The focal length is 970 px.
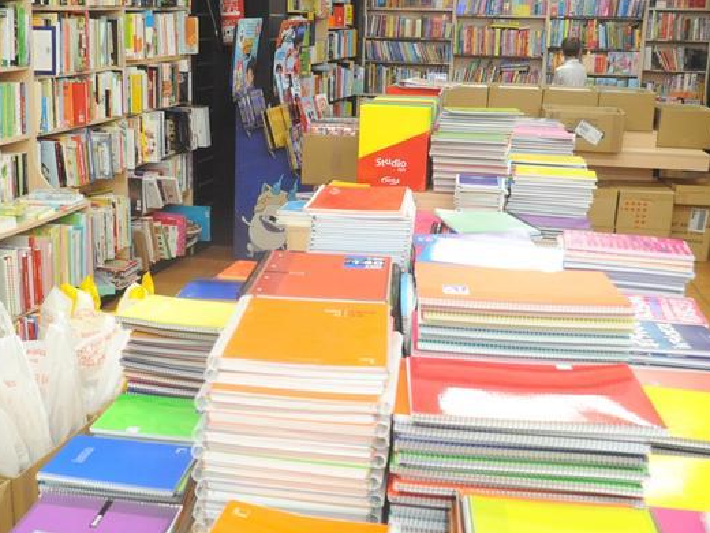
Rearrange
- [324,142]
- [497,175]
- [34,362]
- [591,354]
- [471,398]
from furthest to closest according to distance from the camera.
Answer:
[324,142]
[497,175]
[34,362]
[591,354]
[471,398]

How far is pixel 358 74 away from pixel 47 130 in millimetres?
6966

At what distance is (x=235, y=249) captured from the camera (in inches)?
269

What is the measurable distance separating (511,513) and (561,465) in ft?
0.42

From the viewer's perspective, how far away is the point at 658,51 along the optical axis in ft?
38.8

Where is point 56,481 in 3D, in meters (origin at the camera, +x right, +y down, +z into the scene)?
(-0.51, 0.36, 1.58)

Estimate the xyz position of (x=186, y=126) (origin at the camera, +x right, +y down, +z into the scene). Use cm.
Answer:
(-122, -100, 689)

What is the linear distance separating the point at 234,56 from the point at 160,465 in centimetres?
543

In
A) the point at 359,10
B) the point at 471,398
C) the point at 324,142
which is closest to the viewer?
the point at 471,398

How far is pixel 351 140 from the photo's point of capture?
4.44 metres

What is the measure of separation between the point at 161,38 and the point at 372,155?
3.06 m

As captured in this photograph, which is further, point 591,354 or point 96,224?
point 96,224

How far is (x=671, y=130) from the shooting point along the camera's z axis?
7.30 meters

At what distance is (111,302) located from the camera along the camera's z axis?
5.80 metres

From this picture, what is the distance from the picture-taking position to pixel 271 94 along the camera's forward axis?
6.99m

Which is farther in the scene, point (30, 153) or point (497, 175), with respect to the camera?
point (30, 153)

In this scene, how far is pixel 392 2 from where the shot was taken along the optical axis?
1202 centimetres

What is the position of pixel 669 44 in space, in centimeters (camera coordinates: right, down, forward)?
(356, -254, 1184)

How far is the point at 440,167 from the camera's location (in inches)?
150

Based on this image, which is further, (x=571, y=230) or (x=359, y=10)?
(x=359, y=10)

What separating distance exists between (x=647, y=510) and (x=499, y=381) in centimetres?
28

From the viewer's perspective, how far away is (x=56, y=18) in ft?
16.8

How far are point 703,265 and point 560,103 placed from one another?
1763 millimetres
